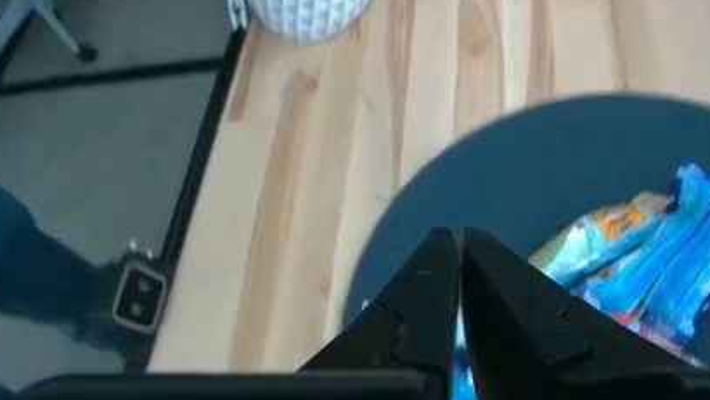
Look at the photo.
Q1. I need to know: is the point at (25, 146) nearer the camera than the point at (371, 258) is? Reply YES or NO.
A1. NO

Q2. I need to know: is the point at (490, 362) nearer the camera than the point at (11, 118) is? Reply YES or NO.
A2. YES

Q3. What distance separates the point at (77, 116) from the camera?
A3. 199 centimetres

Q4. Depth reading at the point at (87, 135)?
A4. 192 centimetres

